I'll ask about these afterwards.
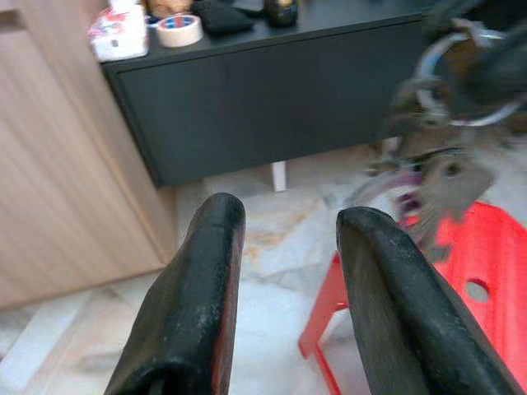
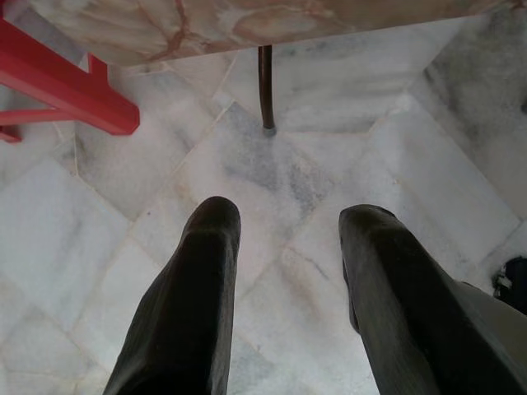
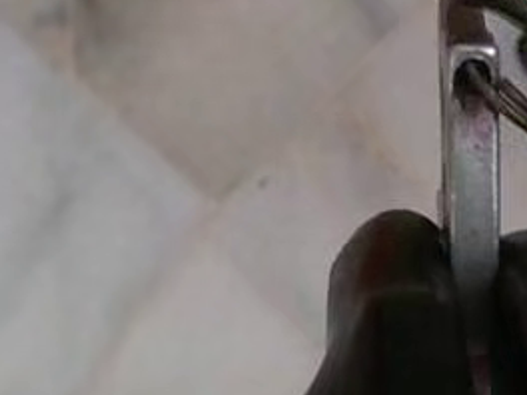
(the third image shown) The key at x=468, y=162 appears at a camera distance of 84 mm.
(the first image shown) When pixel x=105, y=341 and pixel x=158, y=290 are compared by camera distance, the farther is pixel x=105, y=341.
